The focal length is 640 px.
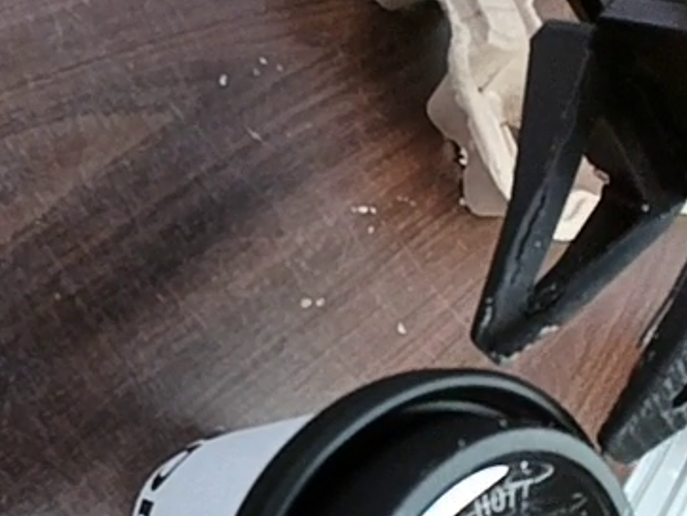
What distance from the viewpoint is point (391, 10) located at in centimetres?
30.2

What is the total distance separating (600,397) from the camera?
322 millimetres

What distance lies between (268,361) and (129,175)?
7.9 centimetres

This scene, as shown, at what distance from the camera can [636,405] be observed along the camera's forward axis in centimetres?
10.4

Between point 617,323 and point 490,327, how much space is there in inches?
9.59

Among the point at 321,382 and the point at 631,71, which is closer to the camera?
the point at 631,71

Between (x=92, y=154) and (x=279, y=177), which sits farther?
(x=279, y=177)

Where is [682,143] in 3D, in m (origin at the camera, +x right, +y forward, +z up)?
(0.087, 0.149, 0.032)

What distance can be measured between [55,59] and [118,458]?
0.136 metres

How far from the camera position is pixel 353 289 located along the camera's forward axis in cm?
24.5

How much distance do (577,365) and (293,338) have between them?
170mm

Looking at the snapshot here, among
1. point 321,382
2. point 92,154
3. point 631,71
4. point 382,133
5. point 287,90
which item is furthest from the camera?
point 382,133

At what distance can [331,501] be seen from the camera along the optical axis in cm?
8.7

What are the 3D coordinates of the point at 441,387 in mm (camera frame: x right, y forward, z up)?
(16, 104, -21)

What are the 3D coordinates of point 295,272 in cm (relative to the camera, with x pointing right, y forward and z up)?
(-1.8, 23.2, -0.5)

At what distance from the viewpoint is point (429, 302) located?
0.266 metres

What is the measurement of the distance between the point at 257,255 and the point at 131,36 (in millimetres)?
94

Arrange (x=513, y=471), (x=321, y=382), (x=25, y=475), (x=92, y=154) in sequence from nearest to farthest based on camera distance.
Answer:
(x=513, y=471) < (x=25, y=475) < (x=92, y=154) < (x=321, y=382)

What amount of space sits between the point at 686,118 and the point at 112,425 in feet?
0.591

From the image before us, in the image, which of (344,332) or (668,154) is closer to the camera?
(668,154)

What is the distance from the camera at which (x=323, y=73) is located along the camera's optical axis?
10.44 inches

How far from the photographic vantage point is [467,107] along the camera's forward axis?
0.247 meters

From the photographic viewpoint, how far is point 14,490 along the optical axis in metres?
0.159
